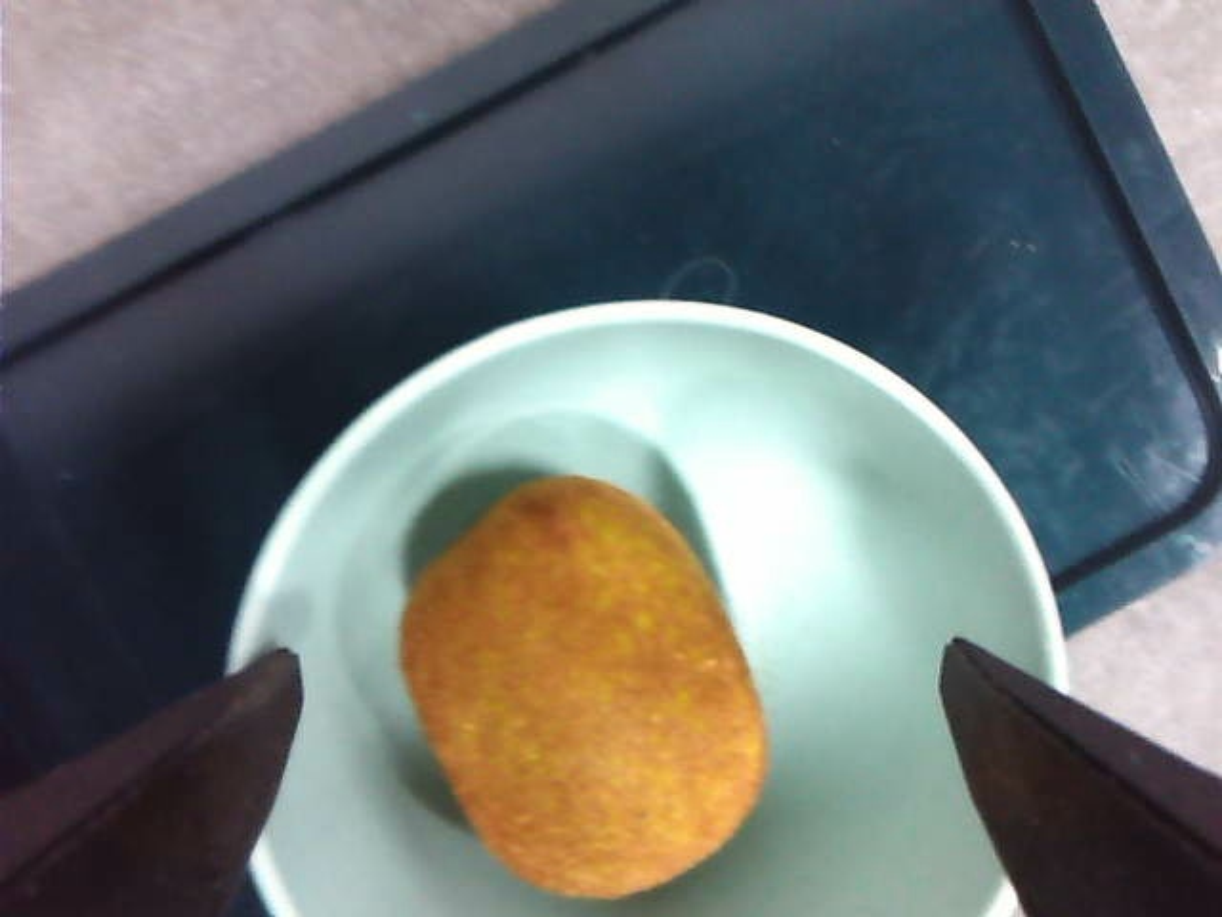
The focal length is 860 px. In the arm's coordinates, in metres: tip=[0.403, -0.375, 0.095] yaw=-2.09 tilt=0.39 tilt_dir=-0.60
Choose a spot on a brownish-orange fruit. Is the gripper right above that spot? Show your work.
Brownish-orange fruit: at (583, 686)
Where the gripper would land: (628, 645)
Gap right in the picture ~ -0.008 m
Gap up in the picture ~ -0.006 m
Picture right, in the arm's axes = (cos(yaw), sin(yaw)) = (cos(-2.09), sin(-2.09)) = (-0.496, -0.868)
Picture up, in the arm's axes = (-sin(yaw), cos(yaw)) = (0.868, -0.496)
Move = gap right * picture right + gap up * picture up = -0.008 * (-0.496, -0.868) + (-0.006) * (0.868, -0.496) = (-0.001, 0.010) m
Target = tip + move = (0.403, -0.375) + (-0.001, 0.010) = (0.402, -0.365) m
Distance to move = sqrt((-0.001)**2 + 0.010**2) = 0.010 m
Lined up (within 0.02 m)? 0.010 < 0.02, so yes
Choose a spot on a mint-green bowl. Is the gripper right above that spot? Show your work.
Mint-green bowl: at (842, 516)
Where the gripper would land: (628, 645)
Gap right in the picture ~ 0.045 m
Gap up in the picture ~ 0.020 m
Picture right, in the arm's axes = (cos(yaw), sin(yaw)) = (cos(-2.09), sin(-2.09)) = (-0.496, -0.868)
Picture up, in the arm's axes = (-sin(yaw), cos(yaw)) = (0.868, -0.496)
Move = gap right * picture right + gap up * picture up = 0.045 * (-0.496, -0.868) + 0.020 * (0.868, -0.496) = (-0.005, -0.049) m
Target = tip + move = (0.403, -0.375) + (-0.005, -0.049) = (0.398, -0.424) m
Distance to move = sqrt((-0.005)**2 + (-0.049)**2) = 0.049 m
Lined up (within 0.02 m)? 0.049 >= 0.02, so no
